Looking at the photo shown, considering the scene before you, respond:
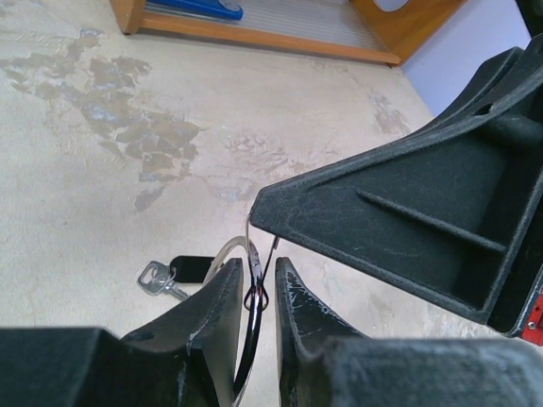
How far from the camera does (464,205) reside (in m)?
0.12

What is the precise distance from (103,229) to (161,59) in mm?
210

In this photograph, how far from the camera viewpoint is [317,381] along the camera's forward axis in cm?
4.5

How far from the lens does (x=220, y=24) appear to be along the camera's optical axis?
463mm

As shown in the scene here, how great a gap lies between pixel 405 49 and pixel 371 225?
62.7 cm

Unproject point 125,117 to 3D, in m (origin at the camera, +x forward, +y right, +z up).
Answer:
(0.338, -0.134, 0.079)

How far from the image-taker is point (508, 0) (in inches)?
22.37

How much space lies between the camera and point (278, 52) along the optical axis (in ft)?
1.68

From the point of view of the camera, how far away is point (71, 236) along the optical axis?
0.879 feet

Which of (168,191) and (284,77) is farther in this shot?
(284,77)

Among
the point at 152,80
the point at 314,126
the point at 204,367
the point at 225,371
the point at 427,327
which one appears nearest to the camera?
the point at 204,367

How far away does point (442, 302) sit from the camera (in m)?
0.11

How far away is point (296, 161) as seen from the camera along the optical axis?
425 mm

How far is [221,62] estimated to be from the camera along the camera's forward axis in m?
0.44

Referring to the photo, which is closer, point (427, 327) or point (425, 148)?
point (425, 148)

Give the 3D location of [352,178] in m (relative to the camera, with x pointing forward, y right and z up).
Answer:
(0.120, 0.027, 0.008)

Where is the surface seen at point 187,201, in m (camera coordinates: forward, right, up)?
(0.329, -0.075, 0.002)

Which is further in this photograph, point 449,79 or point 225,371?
point 449,79

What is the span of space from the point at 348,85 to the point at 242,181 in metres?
0.29

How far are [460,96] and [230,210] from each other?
23.8 centimetres

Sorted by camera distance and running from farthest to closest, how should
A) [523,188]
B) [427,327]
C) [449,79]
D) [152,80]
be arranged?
[449,79] → [427,327] → [152,80] → [523,188]
